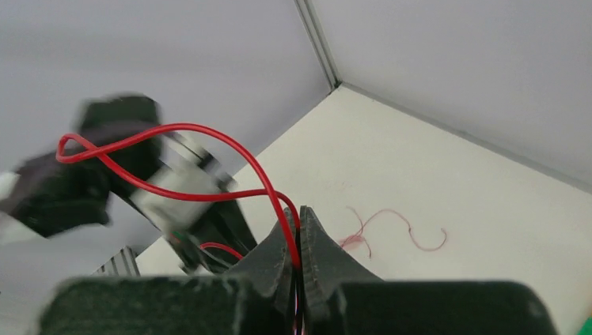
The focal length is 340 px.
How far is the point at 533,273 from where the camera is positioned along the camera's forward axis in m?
0.48

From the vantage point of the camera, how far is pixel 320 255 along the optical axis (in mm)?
89

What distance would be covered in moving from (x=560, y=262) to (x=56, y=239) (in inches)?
38.07

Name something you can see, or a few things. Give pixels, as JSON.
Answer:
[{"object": "faint pinkish strand", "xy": [410, 229]}, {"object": "red cable", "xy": [203, 129]}]

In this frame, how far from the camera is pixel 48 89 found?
64.1 cm

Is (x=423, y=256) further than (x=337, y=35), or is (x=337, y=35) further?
(x=337, y=35)

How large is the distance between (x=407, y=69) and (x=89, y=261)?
87.2cm

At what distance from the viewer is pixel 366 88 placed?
0.89 metres

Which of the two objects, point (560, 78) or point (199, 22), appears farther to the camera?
point (199, 22)

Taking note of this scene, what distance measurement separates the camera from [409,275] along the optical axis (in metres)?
0.55

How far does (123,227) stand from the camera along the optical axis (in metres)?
0.85

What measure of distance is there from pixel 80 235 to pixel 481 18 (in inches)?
36.12

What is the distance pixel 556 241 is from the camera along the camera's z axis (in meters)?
0.49

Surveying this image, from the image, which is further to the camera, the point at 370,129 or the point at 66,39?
the point at 370,129

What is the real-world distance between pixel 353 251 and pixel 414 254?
0.11 m

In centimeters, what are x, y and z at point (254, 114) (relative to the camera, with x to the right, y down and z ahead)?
(-10.9, -14.1, 90.9)

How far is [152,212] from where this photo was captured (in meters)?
0.33

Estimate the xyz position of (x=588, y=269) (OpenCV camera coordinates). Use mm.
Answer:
(404, 141, 458)
